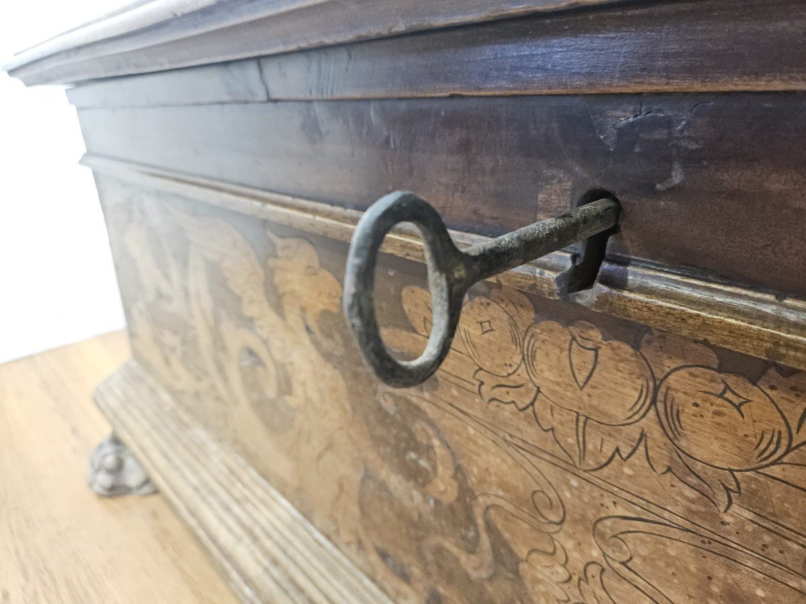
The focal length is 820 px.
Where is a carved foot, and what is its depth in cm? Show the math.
Position in the image: (117, 470)
Endpoints: (93, 451), (146, 494)
Span in pixels = √((146 − 93)² + (494 − 451)²) = 68 px
Real span ≈ 6.2 cm
Distance from the camera = focal length × real span ÷ span in pixels = 820 × 6.2 ÷ 68 = 74.8 cm
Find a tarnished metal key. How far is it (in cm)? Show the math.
Position in the image: (446, 270)
Endpoints: (346, 317), (610, 198)
Span in pixels = √((610 − 346)² + (317 − 198)²) = 290 px
Real span ≈ 9.6 cm
Distance from the camera = focal length × real span ÷ span in pixels = 820 × 9.6 ÷ 290 = 27.1 cm
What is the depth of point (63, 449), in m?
0.807
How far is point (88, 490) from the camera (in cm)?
73.9
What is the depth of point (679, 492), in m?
0.328
